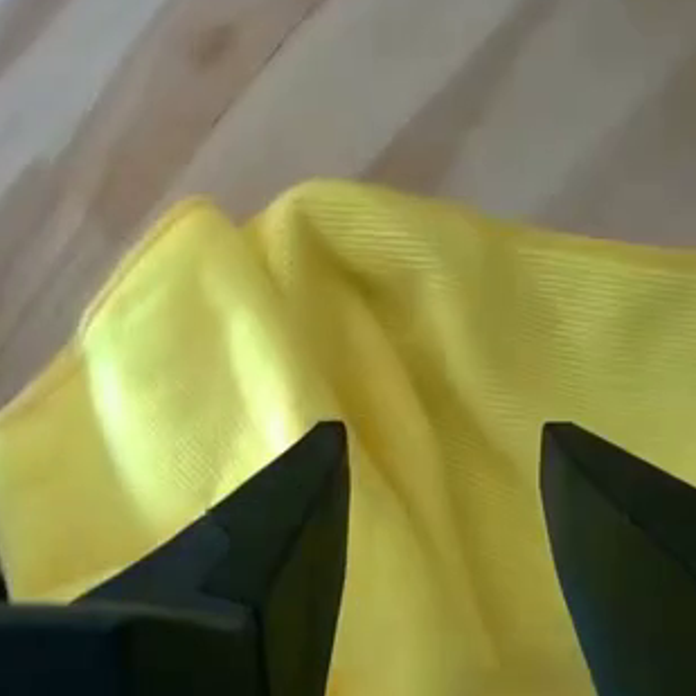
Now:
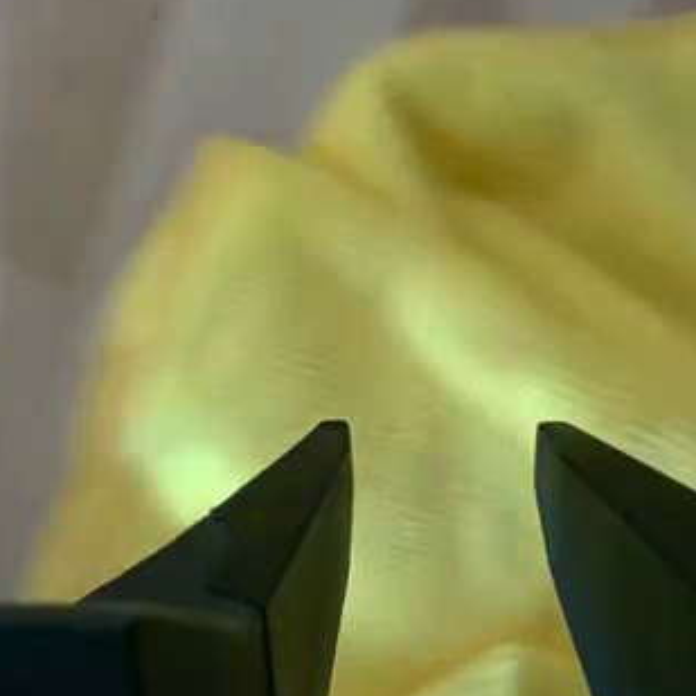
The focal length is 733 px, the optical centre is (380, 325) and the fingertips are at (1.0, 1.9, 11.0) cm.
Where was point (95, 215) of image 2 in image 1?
[142, 208]
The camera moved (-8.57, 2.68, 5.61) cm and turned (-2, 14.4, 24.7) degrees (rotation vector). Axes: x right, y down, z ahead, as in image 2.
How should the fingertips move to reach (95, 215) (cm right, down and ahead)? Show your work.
In image 1: (142, 208)
Lens distortion: small
With the camera's turn undone = (142, 208) rotated by (2, -14.4, -24.7) degrees = (-119, 333)
Parallax in x = -119 - 95 = -214 px
Pixels from centre = -119 - 380 = -499 px
Depth = (focal length × move right - pixels from centre × move ahead) / parallax = (733 × (-8.57) - (-499) × 5.61) / (-214) = (-6281.81 - (-2799.39)) / (-214) = -3482.42 / (-214) = 16.3 cm
Right of the camera = (x - centre x) × depth / focal length = (95 - 380) × 16.3 / 733 = -6.3 cm
Down from the camera = (y - centre y) × depth / focal length = (215 - 325) × 16.3 / 733 = -2.4 cm
From the fingertips = (right, down, depth) - fingertips = (-6.3, -2.4, 16.3) - (1.0, 1.9, 11.0) = (-7.3, -4.3, 5.3) cm
Between the fingers? no
